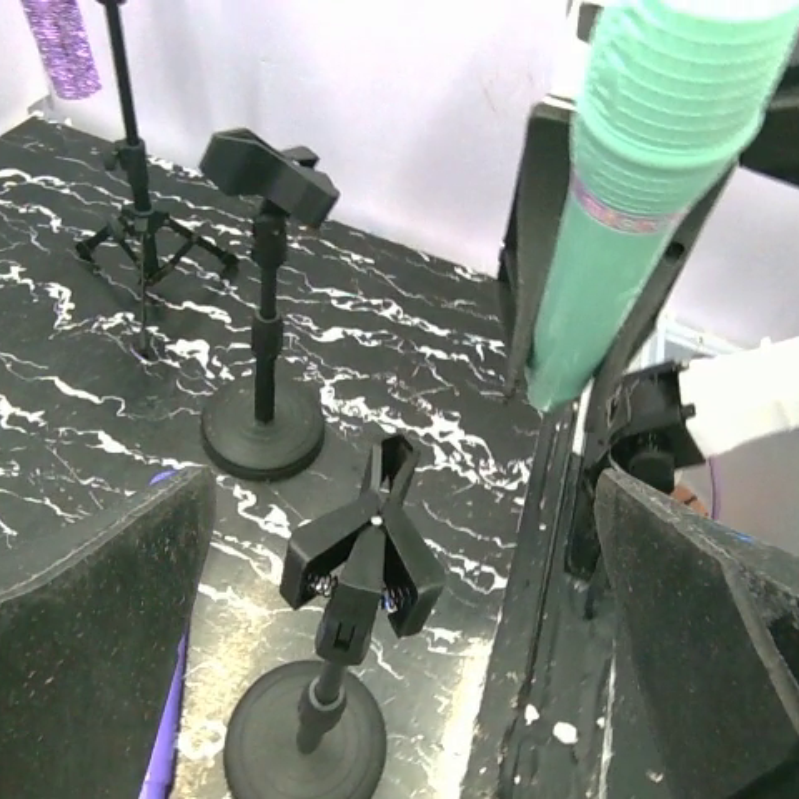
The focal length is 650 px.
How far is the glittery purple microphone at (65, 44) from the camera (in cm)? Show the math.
Actual size ≈ 3.8 cm
Endpoints: (40, 53), (86, 38)
Apparent size = √((86 - 40)² + (53 - 38)²) = 48 px
Distance from the camera = focal length · actual size / apparent size = 650 · 3.8 / 48 = 51.5 cm
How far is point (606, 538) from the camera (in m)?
0.144
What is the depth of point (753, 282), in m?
0.745
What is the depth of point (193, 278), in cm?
68.9
